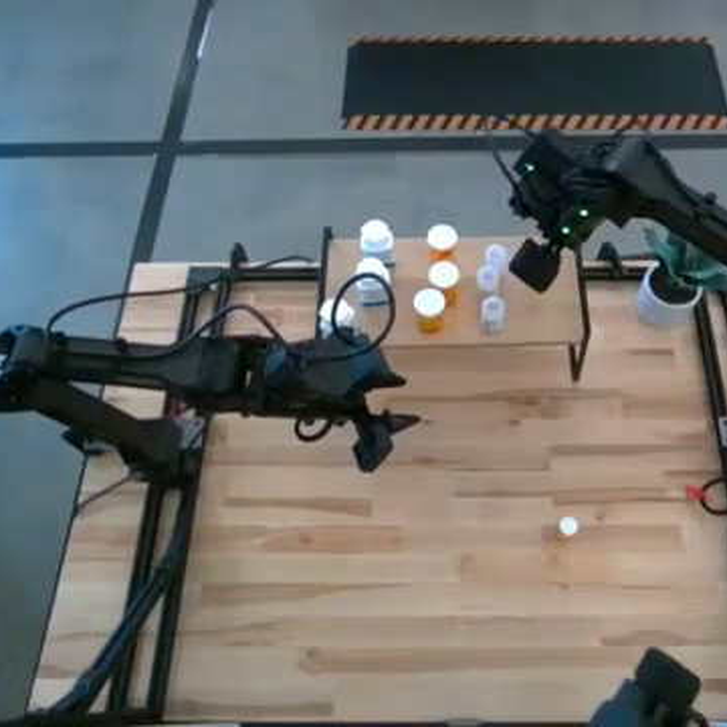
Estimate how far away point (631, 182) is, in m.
0.69
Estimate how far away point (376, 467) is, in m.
0.75
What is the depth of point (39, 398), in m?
0.73
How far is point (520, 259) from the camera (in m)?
0.85
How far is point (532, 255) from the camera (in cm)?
84.9
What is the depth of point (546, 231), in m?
0.87
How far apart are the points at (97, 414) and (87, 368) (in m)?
0.19
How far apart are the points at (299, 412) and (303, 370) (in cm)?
9.7
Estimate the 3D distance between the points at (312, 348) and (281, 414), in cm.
10.5
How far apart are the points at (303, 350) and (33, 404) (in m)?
0.34
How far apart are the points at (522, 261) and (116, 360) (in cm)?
49.4
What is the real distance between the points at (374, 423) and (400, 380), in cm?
12.2
